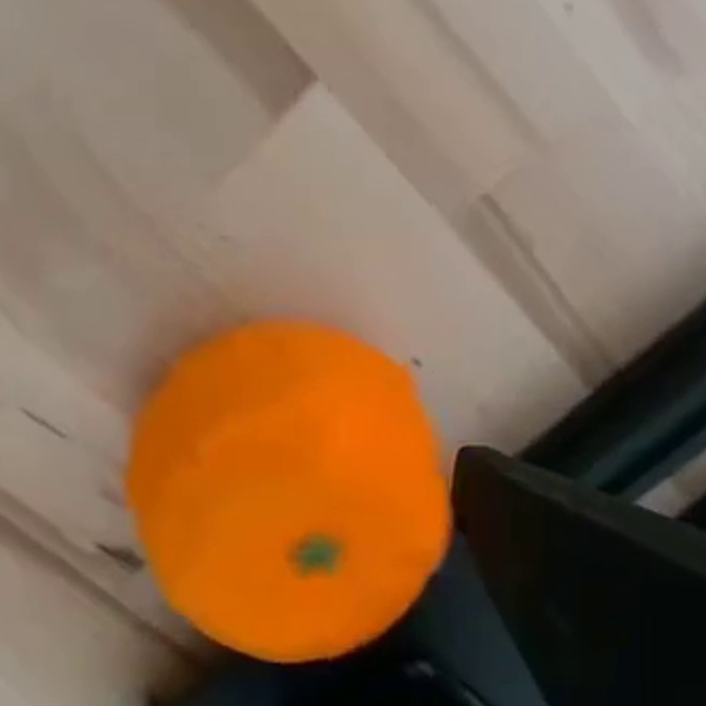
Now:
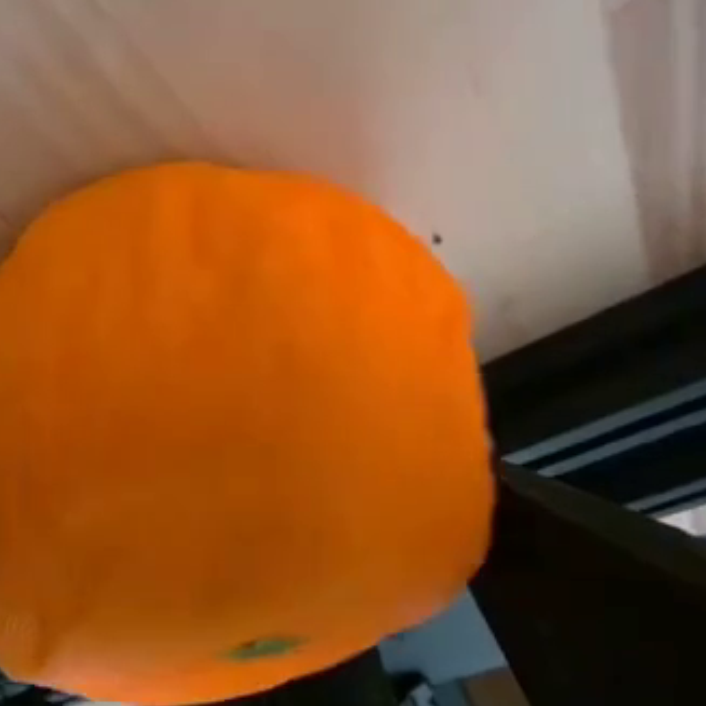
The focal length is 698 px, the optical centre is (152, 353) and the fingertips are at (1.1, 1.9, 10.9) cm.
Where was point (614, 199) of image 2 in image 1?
[525, 333]
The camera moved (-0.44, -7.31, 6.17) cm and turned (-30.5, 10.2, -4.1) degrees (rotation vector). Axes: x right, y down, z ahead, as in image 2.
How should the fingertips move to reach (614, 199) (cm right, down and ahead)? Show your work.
In image 1: (525, 333)
Lens distortion: small
Without the rotation = (525, 333) rotated by (30.5, -10.2, 4.1) degrees = (435, -39)
Disparity in y = -39 - 199 = -238 px
Pixels from centre = -39 - 353 = -392 px
Depth = (focal length * move down - pixels from centre * move ahead) / disparity = (698 * (-7.31) - (-392) * 6.17) / (-238) = (-5102.38 - (-2418.64)) / (-238) = -2683.74 / (-238) = 11.3 cm
Right of the camera = (x - centre x) * depth / focal length = (614 - 152) * 11.3 / 698 = 7.5 cm
Down from the camera = (y - centre y) * depth / focal length = (199 - 353) * 11.3 / 698 = -2.5 cm
From the fingertips = (right, down, depth) - fingertips = (7.5, -2.5, 11.3) - (1.1, 1.9, 10.9) = (6.4, -4.4, 0.4) cm
Between the fingers? no
